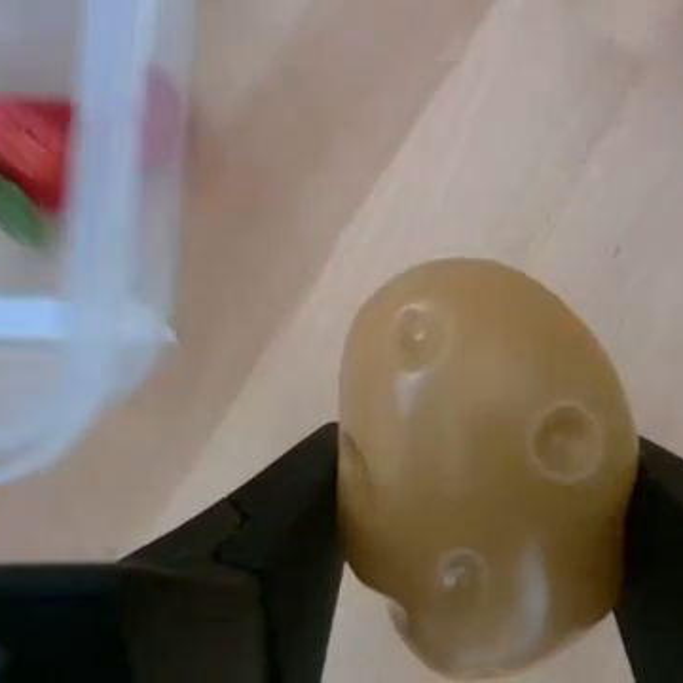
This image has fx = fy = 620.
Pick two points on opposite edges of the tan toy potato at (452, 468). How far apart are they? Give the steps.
True span ~ 4.0 cm
Opposite edges: (340, 468), (636, 468)
Apparent span = 636 - 340 = 296 px
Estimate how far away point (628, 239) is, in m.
0.172
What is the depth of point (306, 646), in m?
0.076
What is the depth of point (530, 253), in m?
0.174
